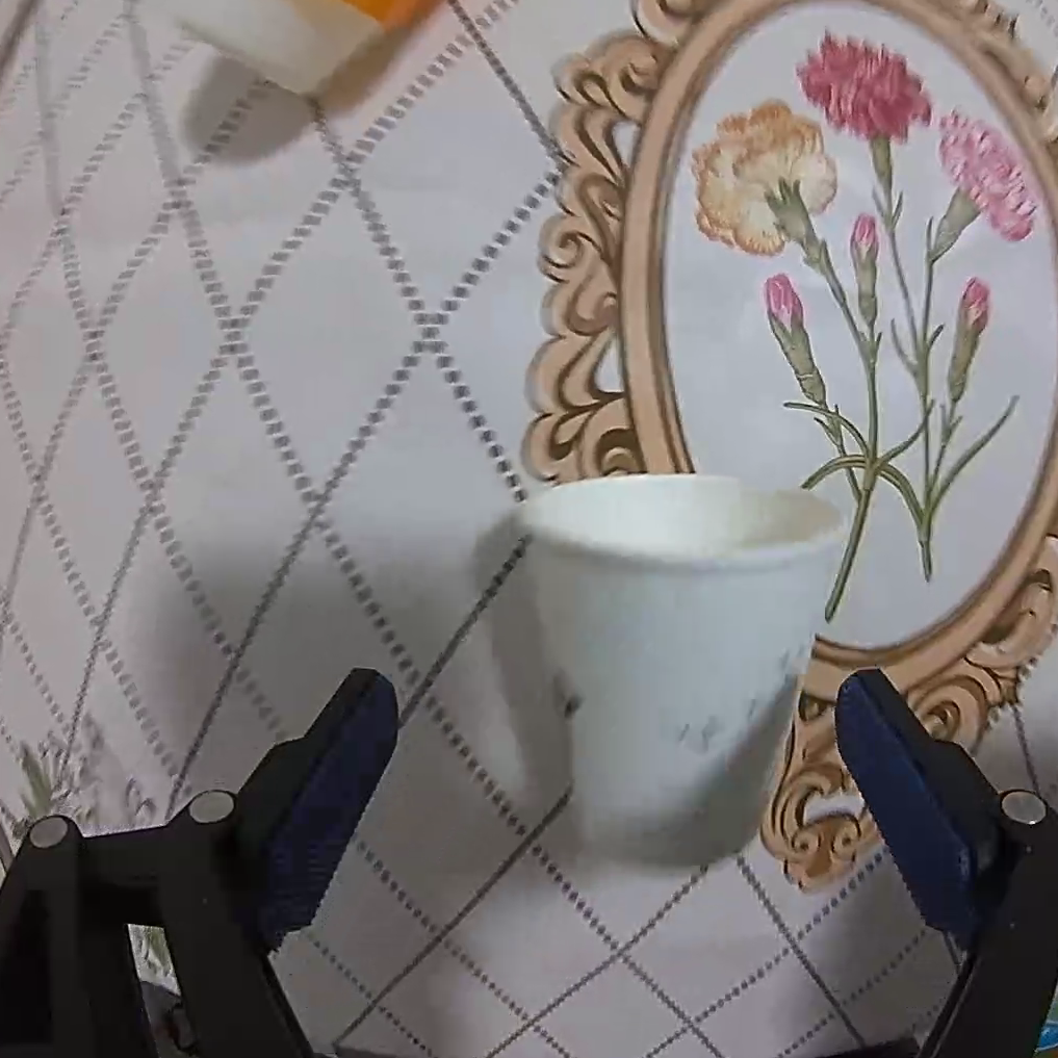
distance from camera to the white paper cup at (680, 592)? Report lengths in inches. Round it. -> That's 4 inches.
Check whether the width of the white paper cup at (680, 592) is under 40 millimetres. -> No.
